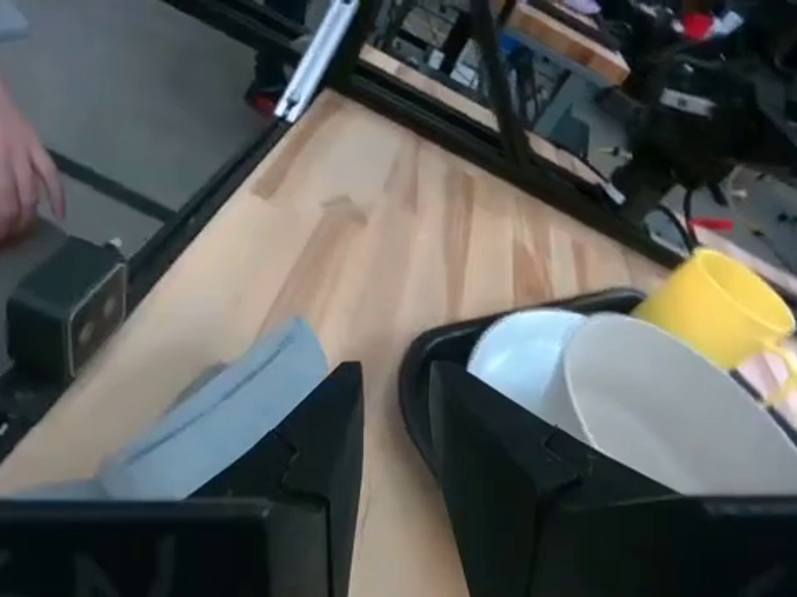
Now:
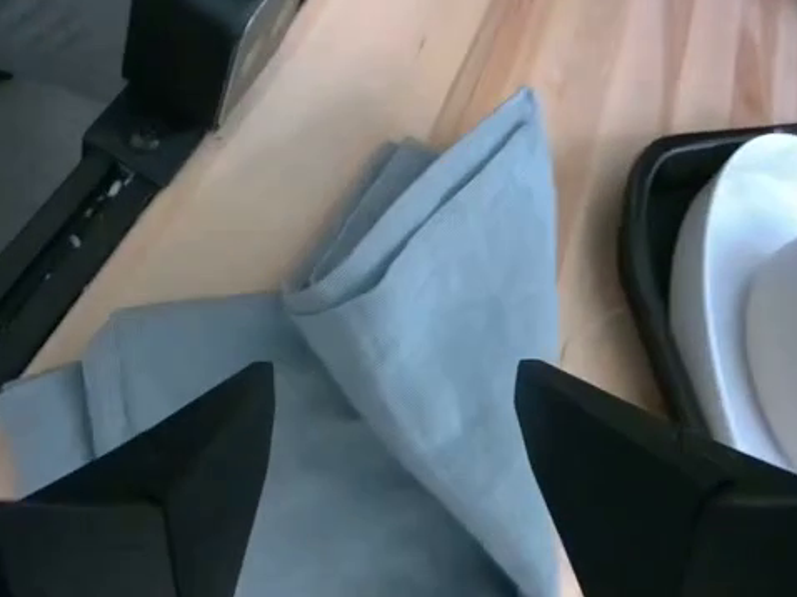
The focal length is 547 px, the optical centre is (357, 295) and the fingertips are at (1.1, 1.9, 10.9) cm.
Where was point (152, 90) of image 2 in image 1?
[26, 362]
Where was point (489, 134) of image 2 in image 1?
[262, 349]
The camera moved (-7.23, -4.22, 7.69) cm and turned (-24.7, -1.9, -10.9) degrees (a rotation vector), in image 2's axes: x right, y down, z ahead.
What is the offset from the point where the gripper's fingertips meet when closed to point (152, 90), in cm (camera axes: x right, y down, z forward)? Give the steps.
Match in image 1: (26, 362)
Lens distortion: small
Corrected for the turn = (26, 362) rotated by (24.7, 1.9, 10.9) degrees = (46, 55)
Shift in x = 46 - 152 = -106 px
Pixels from centre = 46 - 357 = -311 px
Depth = (focal length * move right - pixels from centre * move ahead) / shift = (547 * (-7.23) - (-311) * 7.69) / (-106) = (-3954.81 - (-2391.59)) / (-106) = -1563.22 / (-106) = 14.7 cm
Right of the camera = (x - centre x) * depth / focal length = (152 - 357) * 14.7 / 547 = -5.5 cm
Down from the camera = (y - centre y) * depth / focal length = (90 - 295) * 14.7 / 547 = -5.5 cm
Offset = (right, down, depth) - fingertips = (-5.5, -5.5, 14.7) - (1.1, 1.9, 10.9) = (-6.6, -7.4, 3.8) cm
Is that point where the fingertips would close? no
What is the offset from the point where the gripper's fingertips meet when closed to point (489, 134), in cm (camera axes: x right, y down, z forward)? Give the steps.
Match in image 1: (262, 349)
Lens distortion: small
Corrected for the turn = (262, 349) rotated by (24.7, 1.9, 10.9) degrees = (290, 89)
Shift in x = 290 - 489 = -199 px
Pixels from centre = 290 - 357 = -67 px
Depth = (focal length * move right - pixels from centre * move ahead) / shift = (547 * (-7.23) - (-67) * 7.69) / (-199) = (-3954.81 - (-515.23)) / (-199) = -3439.58 / (-199) = 17.3 cm
Right of the camera = (x - centre x) * depth / focal length = (489 - 357) * 17.3 / 547 = 4.2 cm
Down from the camera = (y - centre y) * depth / focal length = (134 - 295) * 17.3 / 547 = -5.1 cm
Offset = (right, down, depth) - fingertips = (4.2, -5.1, 17.3) - (1.1, 1.9, 10.9) = (3.1, -7.0, 6.4) cm
Is that point where the fingertips would close? no
